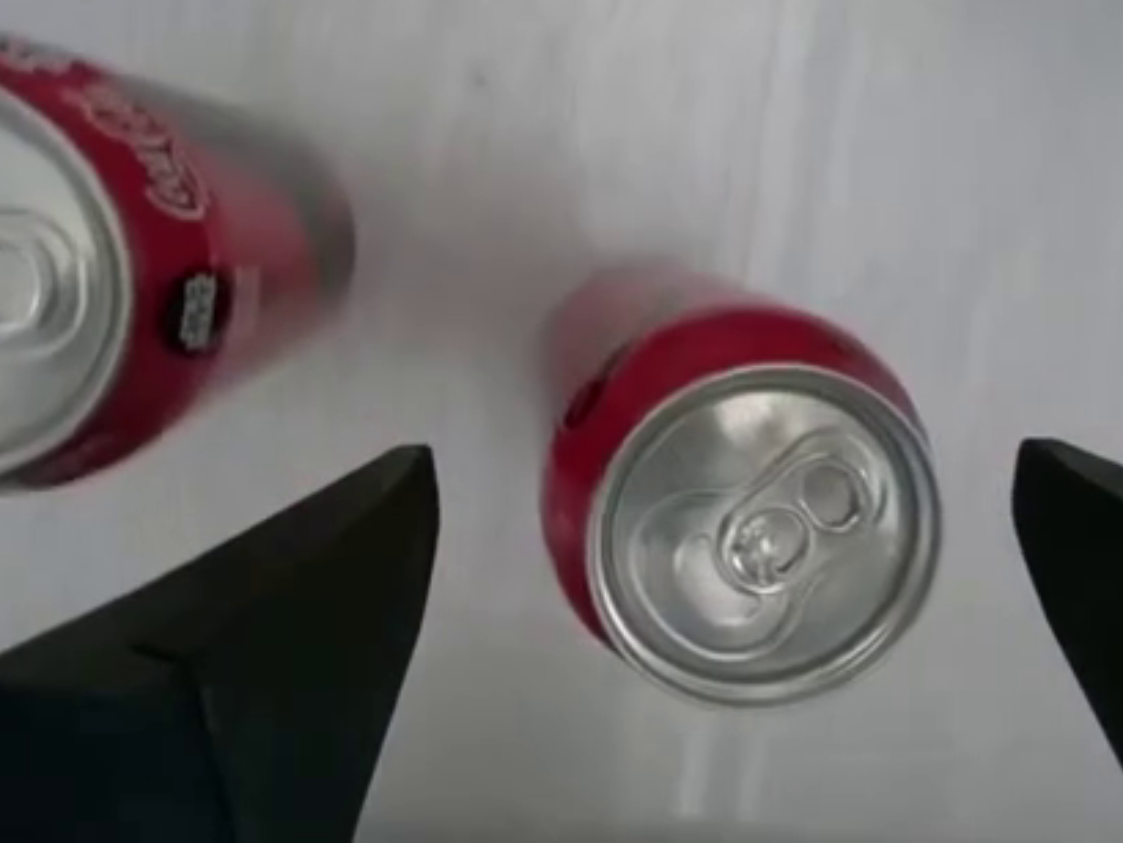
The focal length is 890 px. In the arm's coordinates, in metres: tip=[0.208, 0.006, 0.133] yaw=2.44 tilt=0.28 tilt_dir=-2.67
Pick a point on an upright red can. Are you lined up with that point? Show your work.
Upright red can: at (745, 501)
Where the gripper would land: (701, 470)
Error right in the picture ≈ 0.007 m
Error up in the picture ≈ -0.005 m
Picture right, in the arm's axes = (cos(yaw), sin(yaw)) = (cos(2.44), sin(2.44)) = (-0.764, 0.645)
Picture up, in the arm's axes = (-sin(yaw), cos(yaw)) = (-0.645, -0.764)
Move = error right * picture right + error up * picture up = 0.007 * (-0.764, 0.645) + (-0.005) * (-0.645, -0.764) = (-0.002, 0.008) m
New position = tip + move = (0.208, 0.006) + (-0.002, 0.008) = (0.206, 0.014) m
Distance to move = sqrt((-0.002)^2 + 0.008^2) = 0.008 m
Lined up (within 0.02 m)? 0.008 < 0.02, so yes
